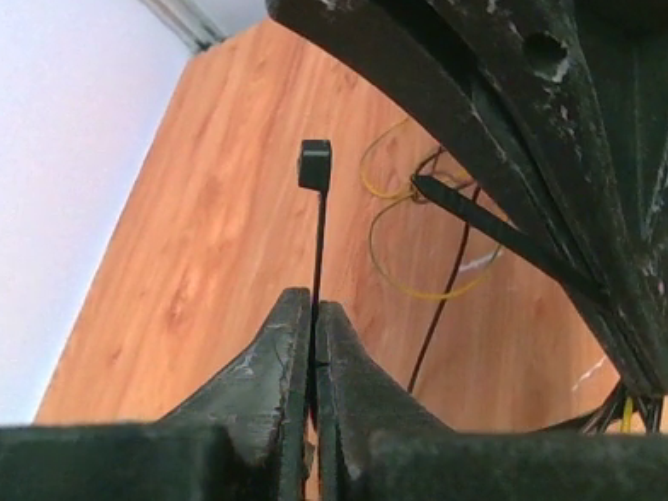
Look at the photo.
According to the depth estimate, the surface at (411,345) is 36 cm from the camera.
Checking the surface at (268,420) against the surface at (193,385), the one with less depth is the surface at (268,420).
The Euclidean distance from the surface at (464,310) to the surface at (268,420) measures 28 cm.
